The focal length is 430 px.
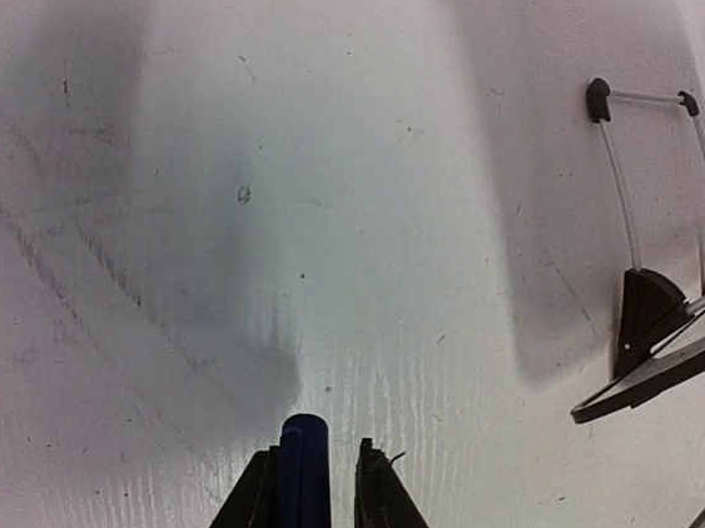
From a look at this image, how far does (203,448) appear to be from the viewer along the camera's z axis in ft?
0.378

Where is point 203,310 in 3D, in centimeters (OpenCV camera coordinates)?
(-4.2, 1.3, 11.5)

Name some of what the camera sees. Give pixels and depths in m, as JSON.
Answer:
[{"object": "dark blue marker cap", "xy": [306, 483], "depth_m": 0.078}]

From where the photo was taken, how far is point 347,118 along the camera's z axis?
132mm

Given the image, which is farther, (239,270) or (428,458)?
(428,458)

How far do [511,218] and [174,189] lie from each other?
0.411 ft

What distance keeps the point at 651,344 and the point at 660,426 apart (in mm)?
122

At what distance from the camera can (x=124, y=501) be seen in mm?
104

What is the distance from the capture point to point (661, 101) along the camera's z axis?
0.766 feet

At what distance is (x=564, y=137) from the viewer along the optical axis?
0.588 ft

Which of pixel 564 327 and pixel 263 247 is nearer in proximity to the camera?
pixel 263 247

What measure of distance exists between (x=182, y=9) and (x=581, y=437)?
259 mm

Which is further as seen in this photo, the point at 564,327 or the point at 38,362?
the point at 564,327

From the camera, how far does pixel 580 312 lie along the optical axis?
0.186 meters

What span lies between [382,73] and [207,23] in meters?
0.061

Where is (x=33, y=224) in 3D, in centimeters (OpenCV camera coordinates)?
(-8.7, -1.0, 9.3)

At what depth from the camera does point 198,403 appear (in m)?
0.115

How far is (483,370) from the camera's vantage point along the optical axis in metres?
0.159
